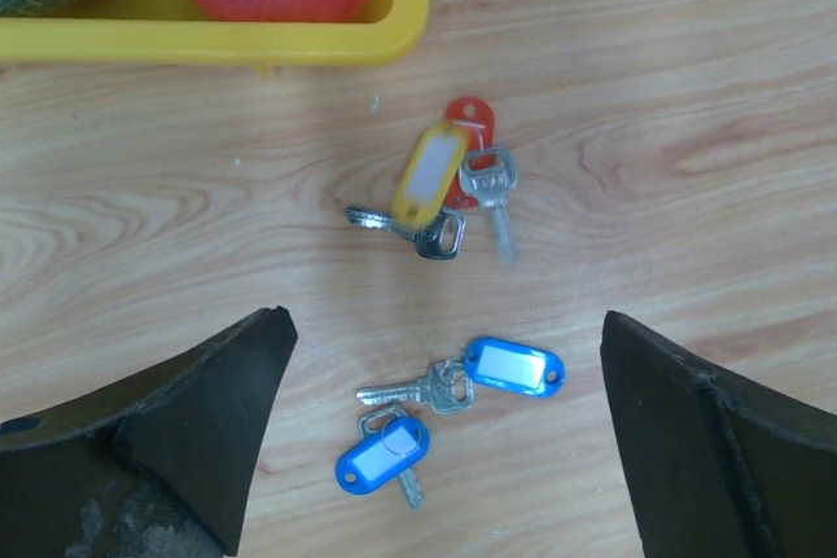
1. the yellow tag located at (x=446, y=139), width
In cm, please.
2.0
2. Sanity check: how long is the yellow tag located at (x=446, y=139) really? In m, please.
0.047
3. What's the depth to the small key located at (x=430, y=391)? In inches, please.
10.2
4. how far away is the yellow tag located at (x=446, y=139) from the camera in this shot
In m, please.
0.240
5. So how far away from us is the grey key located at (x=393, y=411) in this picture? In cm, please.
25.8
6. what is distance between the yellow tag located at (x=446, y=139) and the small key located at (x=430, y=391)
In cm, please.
11.4
